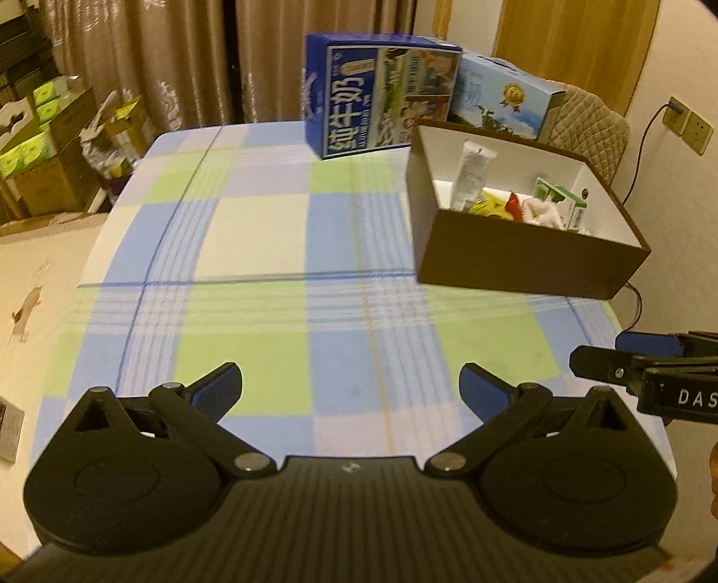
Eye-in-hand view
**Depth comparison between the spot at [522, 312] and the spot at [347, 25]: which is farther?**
The spot at [347, 25].

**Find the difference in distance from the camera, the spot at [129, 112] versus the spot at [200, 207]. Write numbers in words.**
Thirty-four centimetres.

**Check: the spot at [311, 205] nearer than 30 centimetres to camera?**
Nope.

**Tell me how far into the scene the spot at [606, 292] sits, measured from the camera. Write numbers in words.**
Forty-one centimetres.

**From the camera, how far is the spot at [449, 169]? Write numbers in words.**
Fifty-five centimetres.

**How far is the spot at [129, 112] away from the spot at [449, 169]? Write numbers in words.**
One hundred four centimetres.

